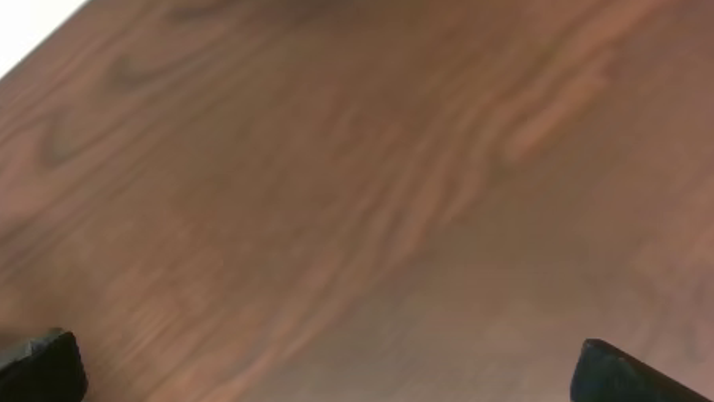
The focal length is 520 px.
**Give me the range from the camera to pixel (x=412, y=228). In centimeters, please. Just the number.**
39.2

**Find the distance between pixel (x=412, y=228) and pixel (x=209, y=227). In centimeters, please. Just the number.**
16.0

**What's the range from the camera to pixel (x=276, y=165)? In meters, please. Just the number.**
0.409

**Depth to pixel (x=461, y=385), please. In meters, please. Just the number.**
0.374

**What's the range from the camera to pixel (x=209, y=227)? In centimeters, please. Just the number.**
40.7

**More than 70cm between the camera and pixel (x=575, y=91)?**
No

